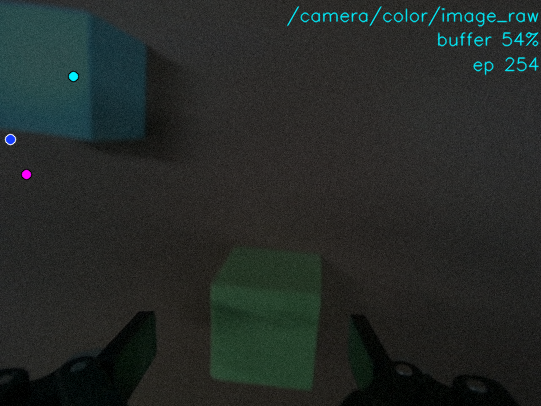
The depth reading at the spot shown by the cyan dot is 155 millimetres.
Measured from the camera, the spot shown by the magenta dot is 230 millimetres away.
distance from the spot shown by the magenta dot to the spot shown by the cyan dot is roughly 116 millimetres
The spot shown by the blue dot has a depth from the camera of 225 millimetres.
